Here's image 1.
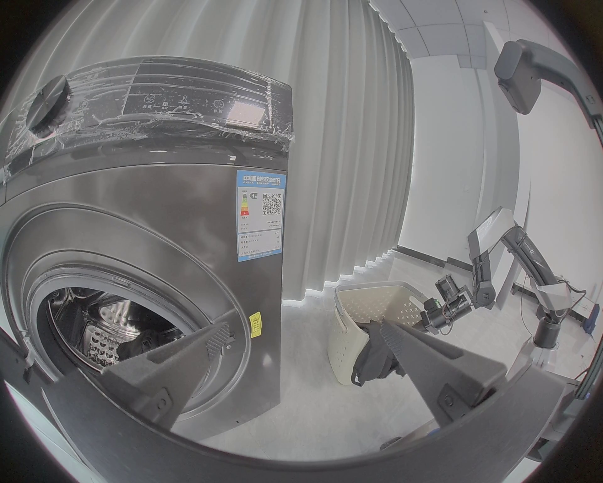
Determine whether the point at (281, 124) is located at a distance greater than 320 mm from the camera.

No

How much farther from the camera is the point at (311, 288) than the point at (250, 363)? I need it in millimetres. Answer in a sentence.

Behind the point at (250, 363), at a greater camera distance, sits the point at (311, 288), by 842 mm.

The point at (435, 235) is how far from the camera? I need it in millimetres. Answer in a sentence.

Along the camera's viewing axis, the point at (435, 235) is 1740 mm out.

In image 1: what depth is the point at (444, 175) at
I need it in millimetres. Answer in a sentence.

The point at (444, 175) appears at a camera distance of 1509 mm.

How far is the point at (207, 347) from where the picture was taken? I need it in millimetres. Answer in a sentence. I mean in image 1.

The range from the camera to the point at (207, 347) is 69 mm.

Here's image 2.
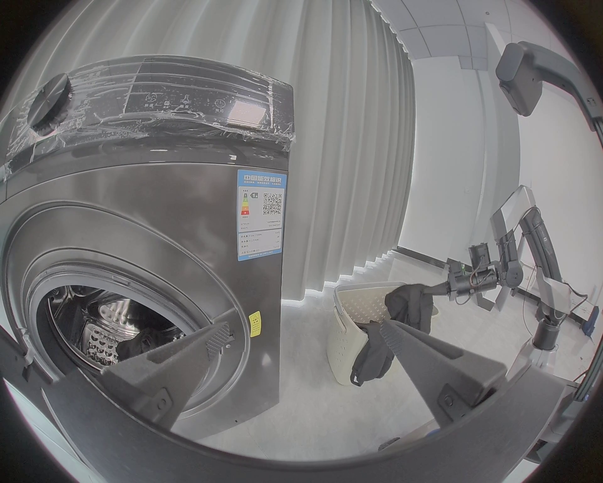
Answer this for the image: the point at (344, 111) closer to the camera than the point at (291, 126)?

No

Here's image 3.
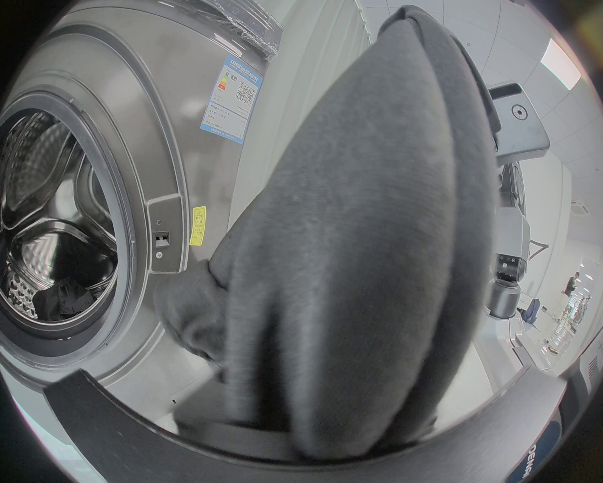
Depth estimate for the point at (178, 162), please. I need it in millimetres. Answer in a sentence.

The point at (178, 162) has a depth from the camera of 145 mm.

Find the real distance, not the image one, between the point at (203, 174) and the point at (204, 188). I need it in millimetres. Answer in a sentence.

Measured point to point, the point at (203, 174) and the point at (204, 188) are 17 mm apart.

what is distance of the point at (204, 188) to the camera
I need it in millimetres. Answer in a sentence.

From the look of it, the point at (204, 188) is 184 mm from the camera.

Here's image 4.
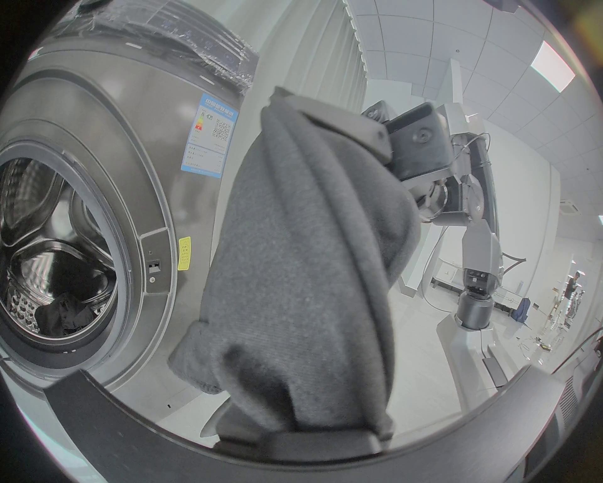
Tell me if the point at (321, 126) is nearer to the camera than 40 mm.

No

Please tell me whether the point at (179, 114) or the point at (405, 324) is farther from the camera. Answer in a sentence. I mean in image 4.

Comparing the point at (405, 324) and the point at (179, 114), the more distant object is the point at (405, 324).

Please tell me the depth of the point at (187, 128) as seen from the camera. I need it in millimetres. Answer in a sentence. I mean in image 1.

The point at (187, 128) lies at roughly 111 mm from the camera.

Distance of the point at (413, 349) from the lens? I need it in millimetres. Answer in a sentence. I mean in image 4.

From the lens, the point at (413, 349) is about 715 mm away.

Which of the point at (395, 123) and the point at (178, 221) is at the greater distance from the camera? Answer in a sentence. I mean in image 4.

For the point at (395, 123) versus the point at (178, 221), the deeper object is the point at (178, 221).

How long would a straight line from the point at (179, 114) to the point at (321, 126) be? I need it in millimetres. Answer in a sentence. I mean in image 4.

The distance of the point at (179, 114) from the point at (321, 126) is about 197 mm.

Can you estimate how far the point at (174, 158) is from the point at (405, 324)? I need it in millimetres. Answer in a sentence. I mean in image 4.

Between the point at (405, 324) and the point at (174, 158), the distance is 1396 mm.

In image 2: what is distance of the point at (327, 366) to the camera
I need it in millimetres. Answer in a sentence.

The point at (327, 366) sits 604 mm from the camera.

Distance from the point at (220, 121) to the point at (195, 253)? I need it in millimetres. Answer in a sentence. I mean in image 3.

Taking depth into account, the point at (195, 253) and the point at (220, 121) are 176 mm apart.

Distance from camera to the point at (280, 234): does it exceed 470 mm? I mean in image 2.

No

